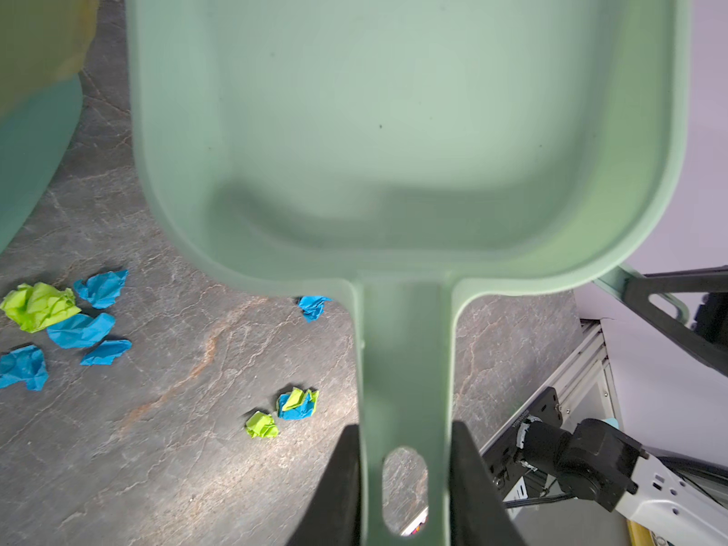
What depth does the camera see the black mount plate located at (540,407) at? 0.489 metres from the camera.
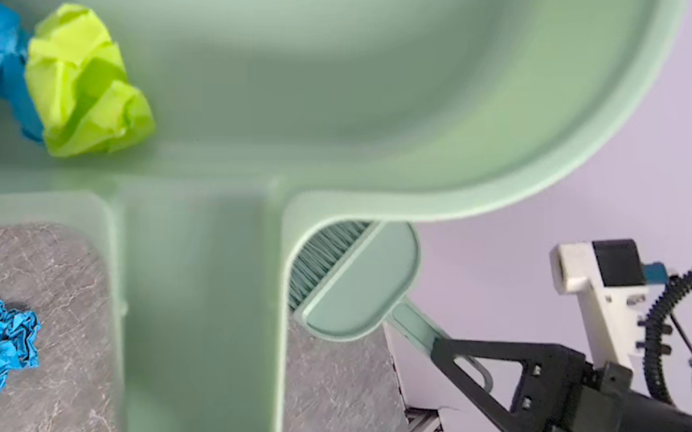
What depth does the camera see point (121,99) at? 0.095 metres from the camera.
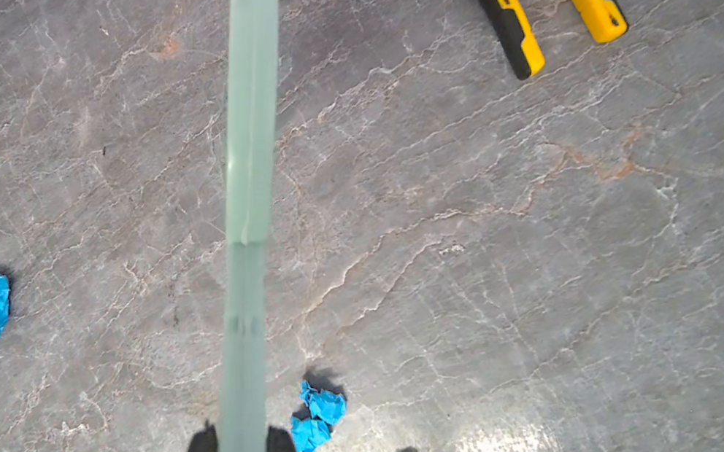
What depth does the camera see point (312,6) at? 0.284 metres from the camera.
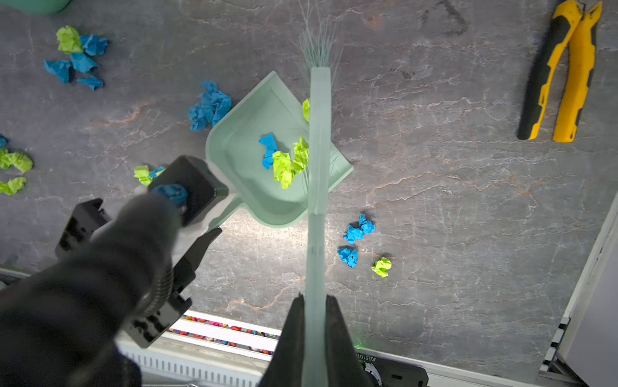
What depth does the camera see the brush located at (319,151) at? 0.097 metres from the camera.
